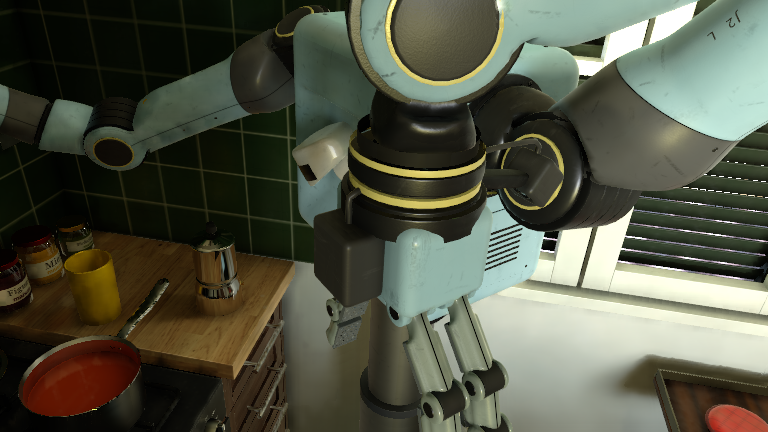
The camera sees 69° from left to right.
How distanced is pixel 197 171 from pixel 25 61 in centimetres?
44.3

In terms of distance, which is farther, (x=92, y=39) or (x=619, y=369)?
(x=619, y=369)

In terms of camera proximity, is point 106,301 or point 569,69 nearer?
point 569,69

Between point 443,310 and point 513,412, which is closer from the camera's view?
point 443,310

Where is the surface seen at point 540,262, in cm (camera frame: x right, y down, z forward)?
(35.6, 10.6, 127.7)

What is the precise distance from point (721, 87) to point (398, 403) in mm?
668

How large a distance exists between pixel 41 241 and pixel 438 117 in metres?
1.263

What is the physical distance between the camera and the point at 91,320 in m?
1.156

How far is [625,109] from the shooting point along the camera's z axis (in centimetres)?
39.6

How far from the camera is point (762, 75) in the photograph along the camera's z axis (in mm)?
338

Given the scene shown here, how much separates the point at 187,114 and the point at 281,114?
0.389 metres

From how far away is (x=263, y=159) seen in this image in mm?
1282

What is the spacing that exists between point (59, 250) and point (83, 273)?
1.218 feet

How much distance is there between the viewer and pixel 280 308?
1472 millimetres

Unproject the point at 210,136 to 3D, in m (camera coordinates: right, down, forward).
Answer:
(-0.396, -0.181, 1.279)

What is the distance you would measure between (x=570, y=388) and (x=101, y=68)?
4.467 ft

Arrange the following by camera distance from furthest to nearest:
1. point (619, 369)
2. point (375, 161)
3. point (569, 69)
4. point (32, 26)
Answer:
point (619, 369)
point (32, 26)
point (569, 69)
point (375, 161)

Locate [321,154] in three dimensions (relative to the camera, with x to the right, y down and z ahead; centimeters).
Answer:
(-7.1, -7.0, 64.1)

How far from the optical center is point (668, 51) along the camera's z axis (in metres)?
0.383

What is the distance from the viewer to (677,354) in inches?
52.19

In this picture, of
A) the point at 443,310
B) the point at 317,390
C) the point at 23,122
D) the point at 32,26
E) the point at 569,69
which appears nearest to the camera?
the point at 569,69

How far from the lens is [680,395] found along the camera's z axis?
1.245 metres

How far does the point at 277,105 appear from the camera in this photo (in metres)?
0.845
